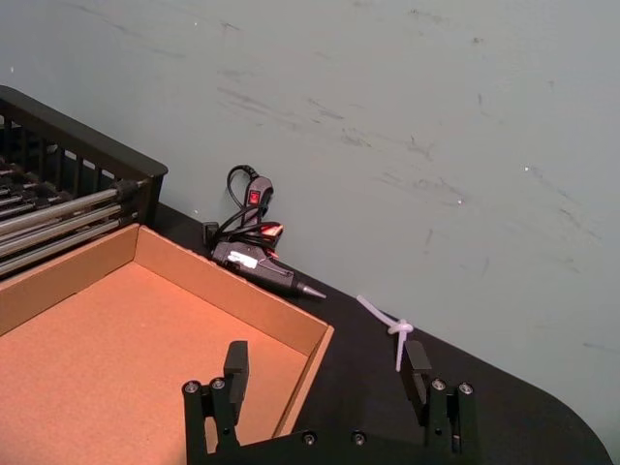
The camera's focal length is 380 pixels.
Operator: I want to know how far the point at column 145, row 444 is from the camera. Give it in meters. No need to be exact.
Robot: 0.23 meters
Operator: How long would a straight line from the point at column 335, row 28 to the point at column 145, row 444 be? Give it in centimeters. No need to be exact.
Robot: 36 centimeters
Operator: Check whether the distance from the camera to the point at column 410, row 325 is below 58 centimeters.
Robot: yes
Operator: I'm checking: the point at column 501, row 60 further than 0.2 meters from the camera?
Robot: yes
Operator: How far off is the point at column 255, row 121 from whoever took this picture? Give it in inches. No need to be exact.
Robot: 16 inches
